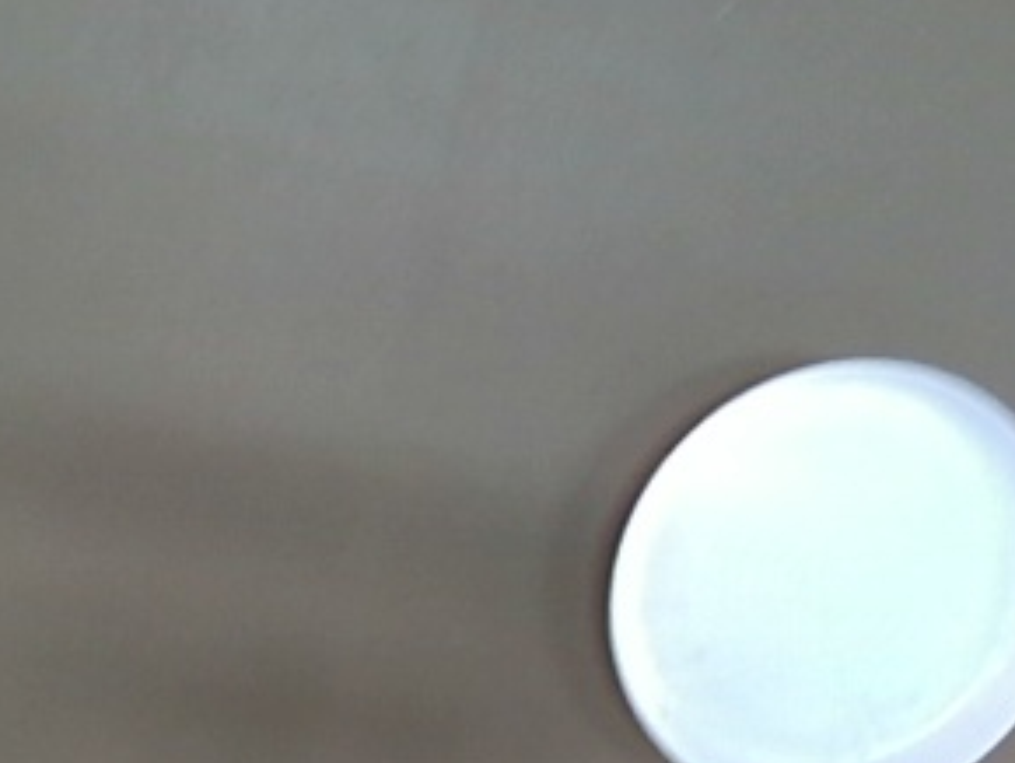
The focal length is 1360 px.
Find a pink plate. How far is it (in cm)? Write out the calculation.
Pixel: (841, 586)
Opposite edges: (670, 761), (1014, 417)
Apparent size = sqrt((1014 - 670)**2 + (761 - 417)**2) = 486 px
Actual size ~ 19.2 cm
Depth = focal length * actual size / apparent size = 1360 * 19.2 / 486 = 53.7 cm
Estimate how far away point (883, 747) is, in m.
0.56
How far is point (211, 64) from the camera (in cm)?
50.2
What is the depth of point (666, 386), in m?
0.53
